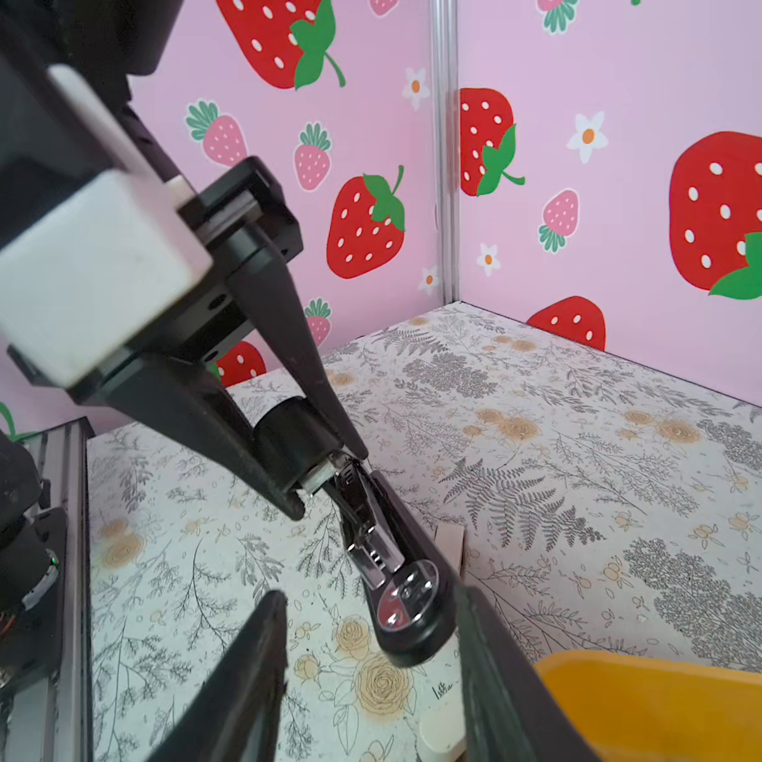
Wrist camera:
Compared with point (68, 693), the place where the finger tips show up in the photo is higher.
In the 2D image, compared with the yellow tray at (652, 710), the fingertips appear higher.
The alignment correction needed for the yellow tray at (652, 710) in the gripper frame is 0.158 meters right and 0.177 meters down.
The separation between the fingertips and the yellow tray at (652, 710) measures 0.247 meters.
